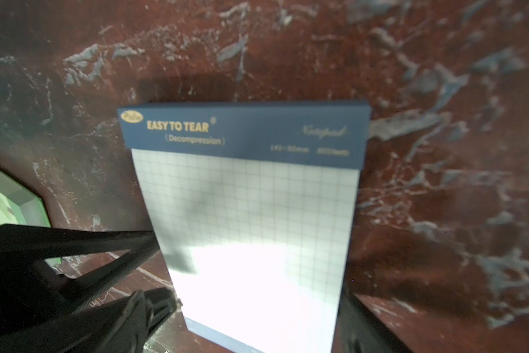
* **the dark blue header forward separation from the gripper tips along the tool axis:** 13 millimeters
* **end effector lateral offset to the dark blue header:** Left: 9 millimeters
* **Fingers up or down in cam image for the dark blue header:** Up
